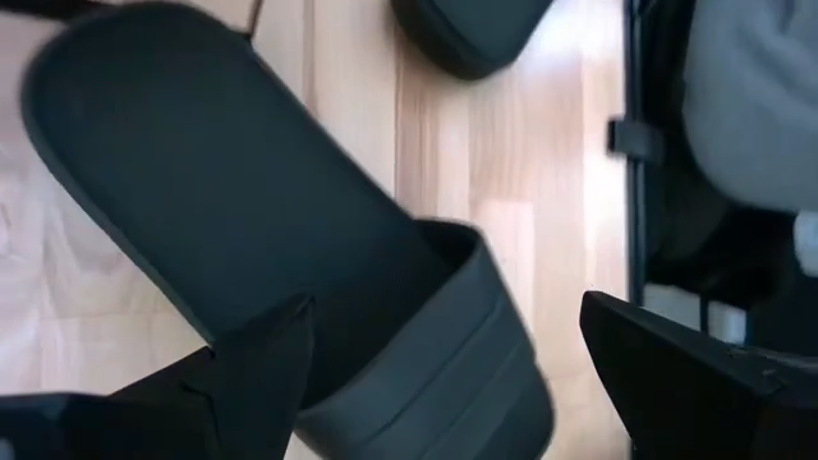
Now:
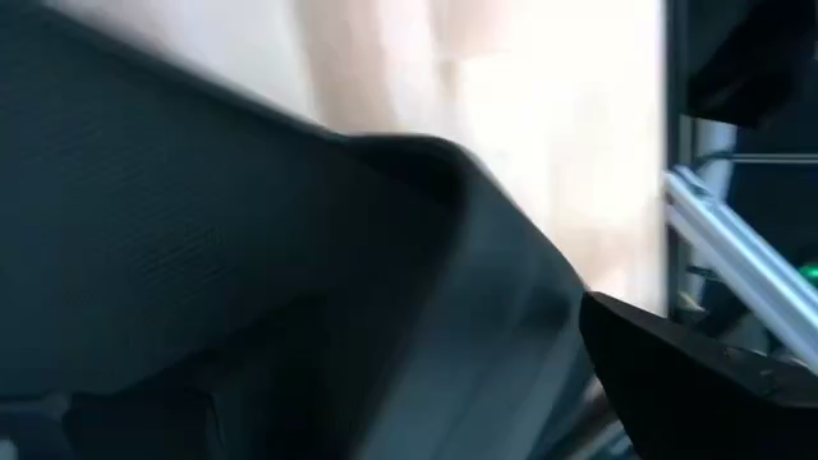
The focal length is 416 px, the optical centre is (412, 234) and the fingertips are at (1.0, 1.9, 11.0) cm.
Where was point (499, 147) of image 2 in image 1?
[504, 255]
